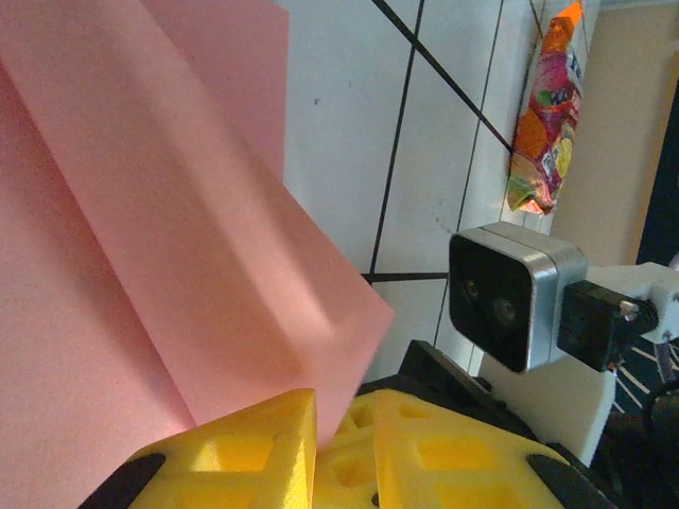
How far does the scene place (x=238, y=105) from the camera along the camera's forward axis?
106 mm

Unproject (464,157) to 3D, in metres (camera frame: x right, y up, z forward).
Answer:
(0.075, 0.059, 0.247)

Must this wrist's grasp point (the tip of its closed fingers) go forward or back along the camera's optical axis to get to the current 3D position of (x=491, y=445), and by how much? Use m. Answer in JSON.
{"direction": "back", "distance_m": 0.027}

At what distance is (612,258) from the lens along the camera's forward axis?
1.973ft

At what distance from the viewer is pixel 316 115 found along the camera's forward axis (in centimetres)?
13.2

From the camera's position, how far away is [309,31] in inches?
4.78

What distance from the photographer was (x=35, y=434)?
0.08m

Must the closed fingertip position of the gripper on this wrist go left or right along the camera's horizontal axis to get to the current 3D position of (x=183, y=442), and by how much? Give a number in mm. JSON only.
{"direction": "left", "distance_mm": 26}

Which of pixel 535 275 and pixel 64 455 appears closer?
pixel 64 455

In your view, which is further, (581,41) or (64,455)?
(581,41)

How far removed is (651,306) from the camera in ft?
0.41

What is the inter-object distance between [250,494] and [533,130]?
331 mm

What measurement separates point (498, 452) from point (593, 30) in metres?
0.74

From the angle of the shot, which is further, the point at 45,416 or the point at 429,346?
the point at 429,346

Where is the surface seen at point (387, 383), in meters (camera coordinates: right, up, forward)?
(0.019, -0.048, 0.158)

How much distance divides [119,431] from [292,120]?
9.3 cm

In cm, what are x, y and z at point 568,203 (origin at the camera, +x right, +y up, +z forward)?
(34.6, 8.1, 62.6)

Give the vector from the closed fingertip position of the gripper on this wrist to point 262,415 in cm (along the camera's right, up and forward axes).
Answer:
(-1.5, 0.5, -1.6)

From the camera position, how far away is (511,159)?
32.9cm

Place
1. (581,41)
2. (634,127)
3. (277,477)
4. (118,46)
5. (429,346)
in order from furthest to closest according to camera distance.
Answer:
(634,127) → (581,41) → (429,346) → (118,46) → (277,477)

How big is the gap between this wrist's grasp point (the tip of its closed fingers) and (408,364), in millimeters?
99

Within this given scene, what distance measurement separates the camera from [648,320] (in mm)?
122

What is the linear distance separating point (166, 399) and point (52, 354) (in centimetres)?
3.2

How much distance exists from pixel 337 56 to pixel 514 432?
0.14 m

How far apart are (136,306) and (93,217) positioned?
22mm

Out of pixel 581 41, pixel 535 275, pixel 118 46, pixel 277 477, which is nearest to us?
pixel 277 477

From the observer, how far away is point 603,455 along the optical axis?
16.5cm
